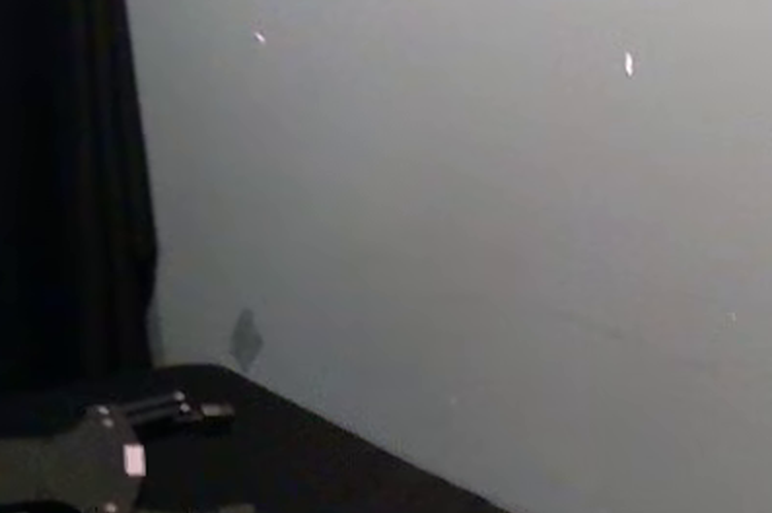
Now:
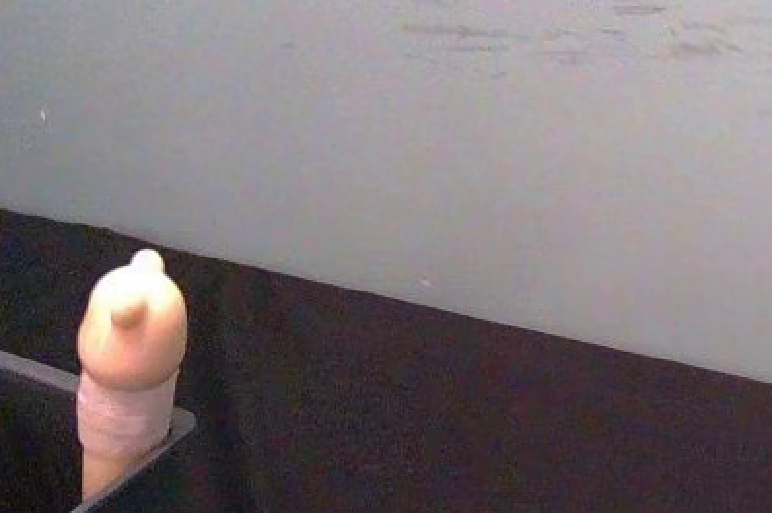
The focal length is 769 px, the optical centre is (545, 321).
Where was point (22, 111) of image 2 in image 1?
[447, 398]
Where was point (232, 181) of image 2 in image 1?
[603, 487]
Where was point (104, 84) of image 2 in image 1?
[516, 393]
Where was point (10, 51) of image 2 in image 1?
[452, 356]
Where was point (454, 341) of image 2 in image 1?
out of view
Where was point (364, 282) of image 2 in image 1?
out of view
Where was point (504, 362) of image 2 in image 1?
out of view
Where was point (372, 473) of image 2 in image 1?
out of view
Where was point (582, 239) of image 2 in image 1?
out of view
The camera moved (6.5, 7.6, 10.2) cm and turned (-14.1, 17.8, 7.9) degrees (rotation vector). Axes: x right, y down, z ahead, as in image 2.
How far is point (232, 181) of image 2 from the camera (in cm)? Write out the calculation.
Same point in image 1: (603, 487)
Lens distortion: small
Corrected for the turn = (603, 487) rotated by (14.1, -17.8, -7.9) degrees = (371, 303)
Parallax in x = 371 - 232 = 139 px
Pixels from centre = 371 - 545 = -174 px
Depth = (focal length * move right - pixels from centre * move ahead) / parallax = (769 * 6.5 - (-174) * 10.2) / 139 = (4998.5 - (-1774.8)) / 139 = 6773.3 / 139 = 48.7 cm
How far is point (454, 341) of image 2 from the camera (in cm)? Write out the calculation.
Same point in image 1: out of view, so can't triangulate
Estimated depth: about 42.9 cm
